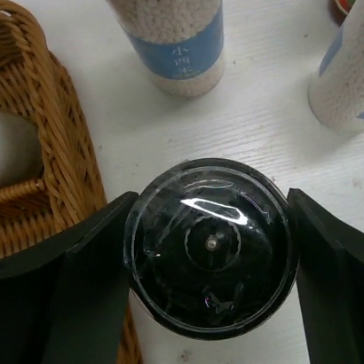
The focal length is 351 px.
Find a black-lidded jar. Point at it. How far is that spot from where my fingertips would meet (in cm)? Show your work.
Where the fingertips would meet: at (214, 199), depth: about 14.9 cm
Black-lidded jar: at (211, 257), depth: about 11.2 cm
Ahead = object depth - fingertip depth = 11.2 - 14.9 = -3.7 cm
Right of the fingertips: about 0.0 cm
Down from the fingertips: about 1.4 cm
Distance = sqrt(ahead^2 + right^2 + down^2) = sqrt((-3.7)^2 + 0.0^2 + 1.4^2) = 4.0 cm
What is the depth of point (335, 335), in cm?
8.3
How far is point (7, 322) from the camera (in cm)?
5.8
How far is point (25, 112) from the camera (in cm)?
26.1
